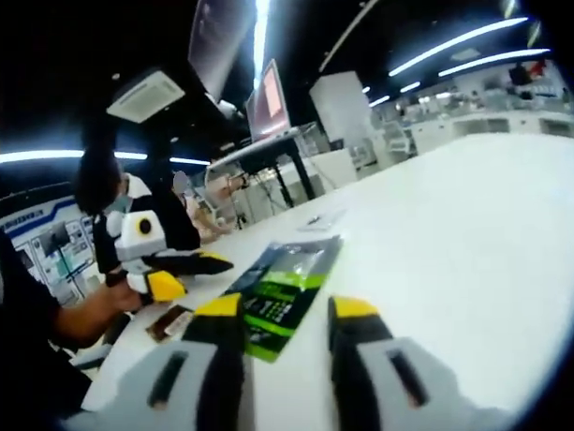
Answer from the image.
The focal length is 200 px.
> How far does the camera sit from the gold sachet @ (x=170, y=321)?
Around 7.1 inches.
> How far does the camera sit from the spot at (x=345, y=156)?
Around 73.7 inches.
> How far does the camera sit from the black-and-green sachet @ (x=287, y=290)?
Around 6.9 inches.
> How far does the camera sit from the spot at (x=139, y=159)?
Around 154.6 inches.
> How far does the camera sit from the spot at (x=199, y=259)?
Around 9.4 inches.
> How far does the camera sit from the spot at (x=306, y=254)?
Around 8.9 inches.
